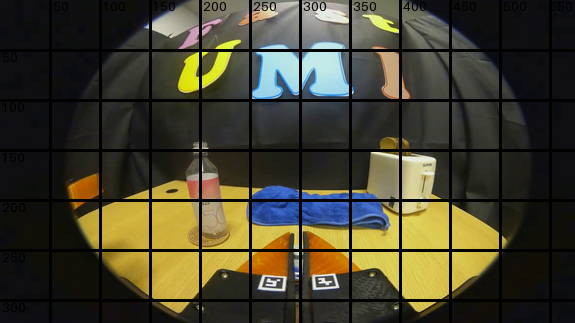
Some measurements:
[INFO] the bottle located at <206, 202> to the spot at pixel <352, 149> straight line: 0.488m
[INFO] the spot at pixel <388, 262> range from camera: 0.149m
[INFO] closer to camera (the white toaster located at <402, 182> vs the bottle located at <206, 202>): the bottle
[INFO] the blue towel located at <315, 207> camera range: 0.348m
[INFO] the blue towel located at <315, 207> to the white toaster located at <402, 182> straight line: 0.224m
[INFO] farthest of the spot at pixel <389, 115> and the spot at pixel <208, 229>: the spot at pixel <389, 115>
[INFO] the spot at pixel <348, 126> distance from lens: 0.510m
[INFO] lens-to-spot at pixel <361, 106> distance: 0.494m
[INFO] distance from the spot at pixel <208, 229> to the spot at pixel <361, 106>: 0.616m
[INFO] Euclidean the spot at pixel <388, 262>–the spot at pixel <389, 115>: 0.568m
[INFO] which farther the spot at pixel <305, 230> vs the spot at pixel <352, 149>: the spot at pixel <352, 149>
